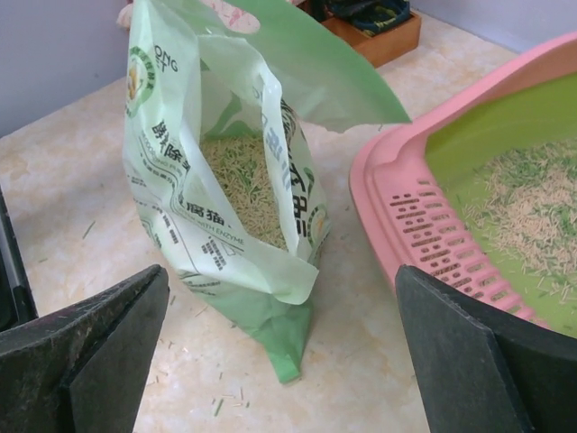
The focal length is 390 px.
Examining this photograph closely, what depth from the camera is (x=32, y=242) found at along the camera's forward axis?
484 mm

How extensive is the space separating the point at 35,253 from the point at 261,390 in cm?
33.0

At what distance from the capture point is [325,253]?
0.408 meters

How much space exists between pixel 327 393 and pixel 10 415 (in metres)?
0.299

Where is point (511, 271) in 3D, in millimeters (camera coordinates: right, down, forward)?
(210, 51, 361)

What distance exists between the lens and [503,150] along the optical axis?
437 millimetres

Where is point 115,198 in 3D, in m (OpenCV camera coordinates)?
(-0.222, -0.023, 0.505)

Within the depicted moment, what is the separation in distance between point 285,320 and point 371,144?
17.8 cm

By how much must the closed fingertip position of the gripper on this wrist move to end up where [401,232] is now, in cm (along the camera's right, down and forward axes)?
(8.7, -1.0, 14.6)

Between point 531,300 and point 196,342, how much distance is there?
1.017ft

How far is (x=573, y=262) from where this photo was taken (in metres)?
0.355

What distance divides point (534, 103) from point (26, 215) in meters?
0.626

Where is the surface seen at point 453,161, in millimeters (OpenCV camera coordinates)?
(180, -61, 423)

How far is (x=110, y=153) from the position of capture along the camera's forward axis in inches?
22.07

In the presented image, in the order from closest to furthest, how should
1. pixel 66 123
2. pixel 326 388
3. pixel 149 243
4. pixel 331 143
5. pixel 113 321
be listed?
pixel 113 321, pixel 326 388, pixel 149 243, pixel 331 143, pixel 66 123

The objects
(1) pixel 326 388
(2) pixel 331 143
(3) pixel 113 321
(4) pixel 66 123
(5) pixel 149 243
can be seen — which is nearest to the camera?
(3) pixel 113 321

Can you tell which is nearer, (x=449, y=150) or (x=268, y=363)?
(x=268, y=363)

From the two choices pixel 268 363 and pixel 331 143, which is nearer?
pixel 268 363

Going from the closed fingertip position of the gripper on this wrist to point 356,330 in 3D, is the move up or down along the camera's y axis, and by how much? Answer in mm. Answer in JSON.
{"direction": "down", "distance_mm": 83}

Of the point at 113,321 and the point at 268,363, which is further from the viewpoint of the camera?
the point at 268,363

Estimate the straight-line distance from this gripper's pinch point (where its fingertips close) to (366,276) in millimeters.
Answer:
253

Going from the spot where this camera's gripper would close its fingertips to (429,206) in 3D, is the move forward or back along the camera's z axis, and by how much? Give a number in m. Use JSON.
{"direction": "forward", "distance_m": 0.165}

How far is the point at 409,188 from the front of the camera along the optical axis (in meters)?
0.320

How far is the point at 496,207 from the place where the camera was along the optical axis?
0.402m

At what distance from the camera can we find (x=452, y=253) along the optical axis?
0.283 metres

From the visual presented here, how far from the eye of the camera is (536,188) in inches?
15.73

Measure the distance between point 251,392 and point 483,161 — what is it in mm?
348
